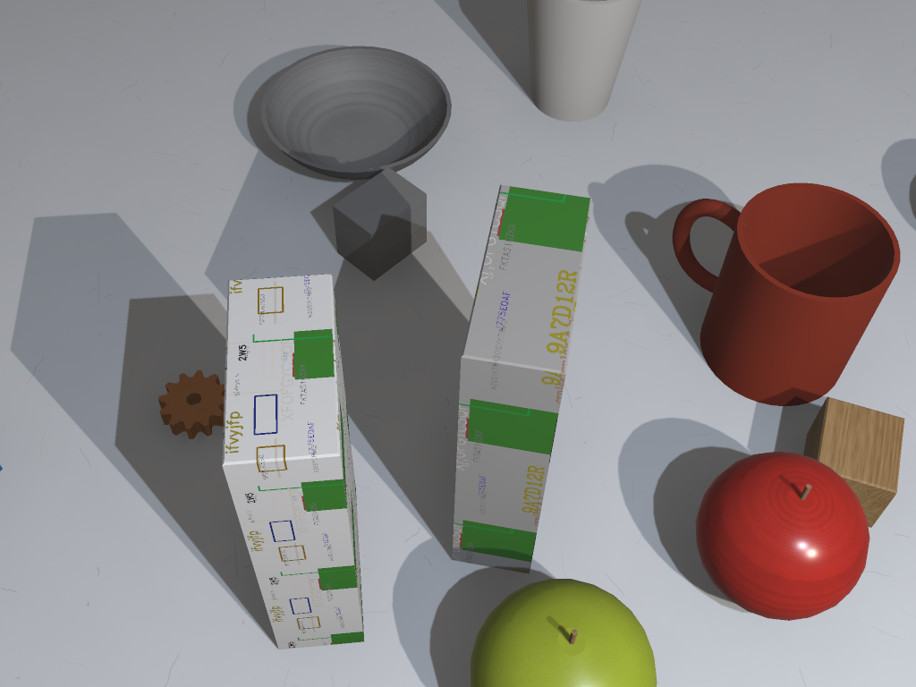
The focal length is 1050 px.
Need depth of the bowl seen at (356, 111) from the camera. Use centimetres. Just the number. 73
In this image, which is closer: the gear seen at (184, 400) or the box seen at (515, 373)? box
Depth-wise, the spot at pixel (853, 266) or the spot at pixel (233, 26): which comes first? spot at pixel (853, 266)
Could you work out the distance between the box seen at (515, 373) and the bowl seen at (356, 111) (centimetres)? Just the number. 39
